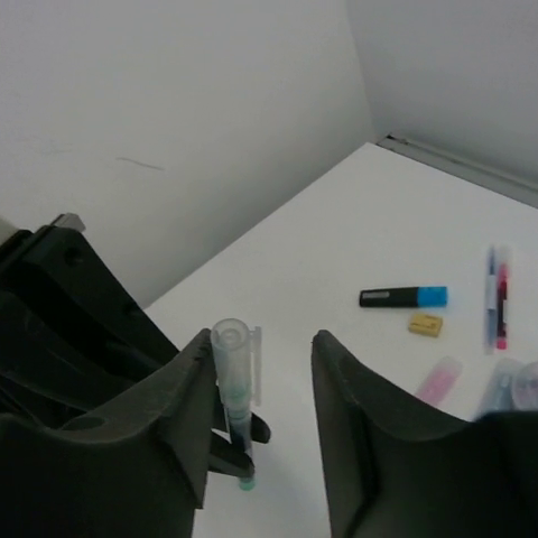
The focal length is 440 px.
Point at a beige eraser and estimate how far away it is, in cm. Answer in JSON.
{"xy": [424, 324], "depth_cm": 49.9}
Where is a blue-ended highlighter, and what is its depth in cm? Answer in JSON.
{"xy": [389, 297], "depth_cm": 53.9}
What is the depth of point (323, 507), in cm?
42.1
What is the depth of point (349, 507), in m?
0.08
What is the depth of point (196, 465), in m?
0.10
